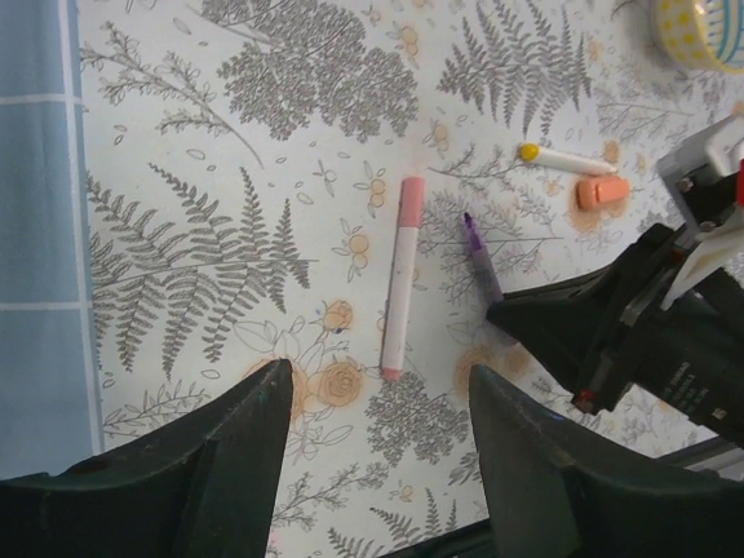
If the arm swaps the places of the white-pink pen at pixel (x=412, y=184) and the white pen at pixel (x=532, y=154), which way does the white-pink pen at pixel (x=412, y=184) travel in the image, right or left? Right
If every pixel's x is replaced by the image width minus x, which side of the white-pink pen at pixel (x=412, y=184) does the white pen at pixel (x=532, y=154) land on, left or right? Left
